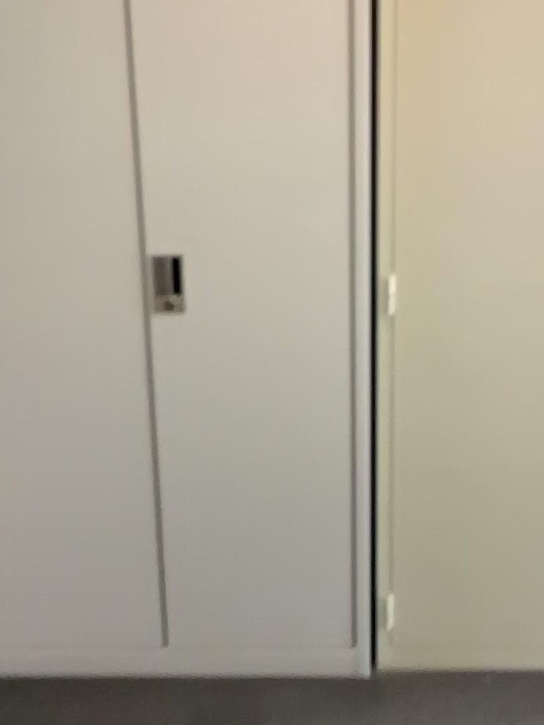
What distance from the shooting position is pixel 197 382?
2.65 metres

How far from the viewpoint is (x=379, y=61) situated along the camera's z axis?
244 centimetres

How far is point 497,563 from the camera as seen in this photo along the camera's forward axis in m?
2.77

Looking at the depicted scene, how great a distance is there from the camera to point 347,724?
104 inches

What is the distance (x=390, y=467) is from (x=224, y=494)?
1.30ft

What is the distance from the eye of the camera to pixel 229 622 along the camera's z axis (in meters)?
2.84

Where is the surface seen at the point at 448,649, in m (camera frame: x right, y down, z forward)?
(0.44, 0.71, 2.84)

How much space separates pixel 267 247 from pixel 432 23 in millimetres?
594

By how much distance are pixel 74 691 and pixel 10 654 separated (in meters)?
0.22

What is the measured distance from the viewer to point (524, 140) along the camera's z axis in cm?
247

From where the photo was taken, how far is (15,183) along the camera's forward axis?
2.56m

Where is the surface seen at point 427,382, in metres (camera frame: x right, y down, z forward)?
(0.36, 0.04, 2.65)

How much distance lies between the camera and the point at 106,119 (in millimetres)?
2495

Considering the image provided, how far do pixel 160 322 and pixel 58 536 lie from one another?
602 millimetres

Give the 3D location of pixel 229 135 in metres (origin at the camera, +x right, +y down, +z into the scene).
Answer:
(-0.09, -0.49, 2.48)

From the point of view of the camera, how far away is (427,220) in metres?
2.54
